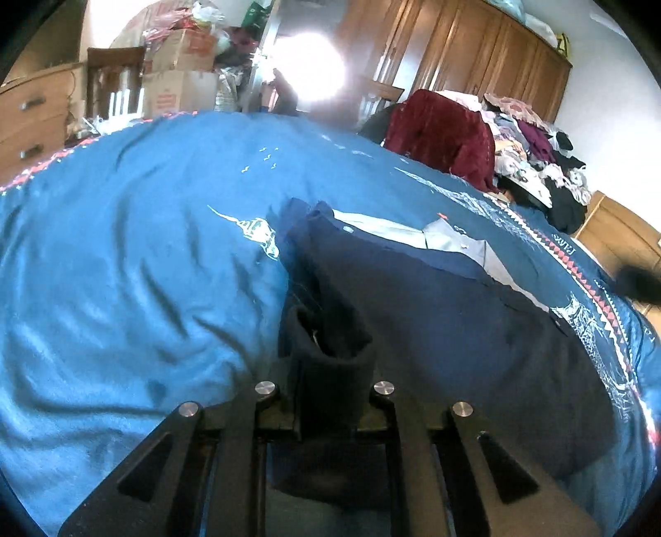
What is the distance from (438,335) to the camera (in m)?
0.183

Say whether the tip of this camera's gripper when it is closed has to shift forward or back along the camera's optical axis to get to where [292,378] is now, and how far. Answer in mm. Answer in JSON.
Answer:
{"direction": "back", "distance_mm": 44}

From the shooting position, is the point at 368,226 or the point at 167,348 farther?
the point at 368,226

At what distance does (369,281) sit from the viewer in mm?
212

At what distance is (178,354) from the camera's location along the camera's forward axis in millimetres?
111

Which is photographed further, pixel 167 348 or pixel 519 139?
pixel 519 139

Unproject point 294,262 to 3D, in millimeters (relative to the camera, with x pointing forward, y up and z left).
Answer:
(201, 11, 27)

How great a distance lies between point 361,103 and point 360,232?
1.796 metres

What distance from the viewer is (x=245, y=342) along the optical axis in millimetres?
135

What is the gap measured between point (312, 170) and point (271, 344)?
32.8 cm

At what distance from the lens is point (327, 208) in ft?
0.990

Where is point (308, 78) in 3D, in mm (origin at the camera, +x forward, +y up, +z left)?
(1631, 1632, 166)

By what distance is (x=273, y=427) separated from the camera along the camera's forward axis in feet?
0.212

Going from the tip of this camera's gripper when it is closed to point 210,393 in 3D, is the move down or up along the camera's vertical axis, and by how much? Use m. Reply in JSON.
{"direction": "down", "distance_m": 0.020}

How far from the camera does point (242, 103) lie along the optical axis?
1723 millimetres

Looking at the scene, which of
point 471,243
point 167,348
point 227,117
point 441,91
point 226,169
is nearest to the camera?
point 167,348

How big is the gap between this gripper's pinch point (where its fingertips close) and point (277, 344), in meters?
0.032

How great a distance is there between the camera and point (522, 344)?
0.192 metres

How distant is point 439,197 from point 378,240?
39.7 cm

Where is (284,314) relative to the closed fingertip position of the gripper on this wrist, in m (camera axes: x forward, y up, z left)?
(0.030, 0.011, 0.028)

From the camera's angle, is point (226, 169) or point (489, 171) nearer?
point (226, 169)

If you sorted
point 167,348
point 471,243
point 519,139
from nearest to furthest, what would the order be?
1. point 167,348
2. point 471,243
3. point 519,139

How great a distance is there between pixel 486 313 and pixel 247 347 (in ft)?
0.737

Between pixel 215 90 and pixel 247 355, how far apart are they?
186.7 cm

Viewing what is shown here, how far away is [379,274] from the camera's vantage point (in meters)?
0.223

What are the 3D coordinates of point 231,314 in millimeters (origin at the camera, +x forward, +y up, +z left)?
(147, -23, 60)

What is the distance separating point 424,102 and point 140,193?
1470 millimetres
